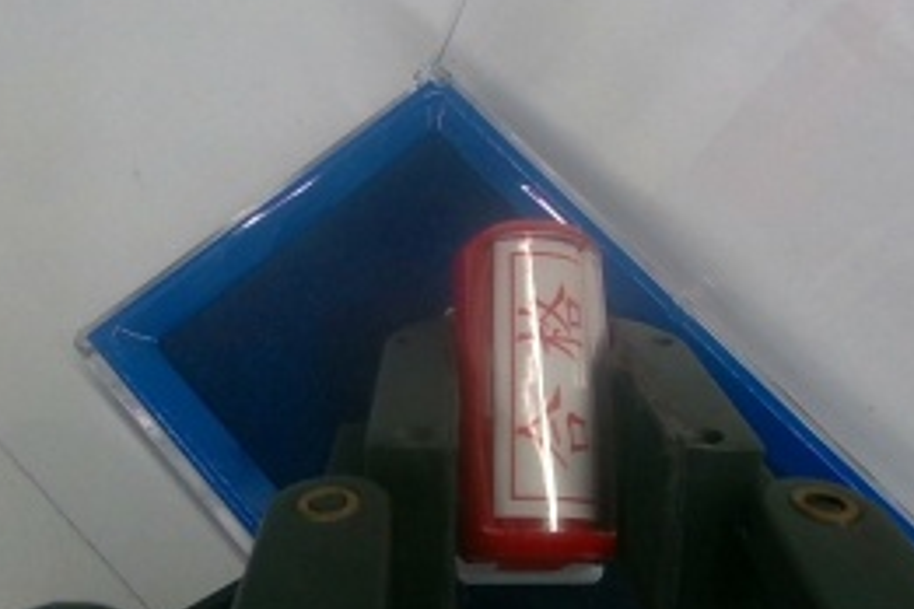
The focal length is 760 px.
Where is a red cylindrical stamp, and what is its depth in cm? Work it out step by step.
Location: (530, 299)
Edges: (532, 221), (538, 568)
Span in pixels = √((538 - 532)² + (568 - 221)²) = 347 px
Real span ≈ 4.4 cm
Distance = focal length × real span / span in pixels = 760 × 4.4 / 347 = 9.6 cm
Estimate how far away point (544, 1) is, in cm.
17.9
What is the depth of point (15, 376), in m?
0.143
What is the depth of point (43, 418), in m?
0.141
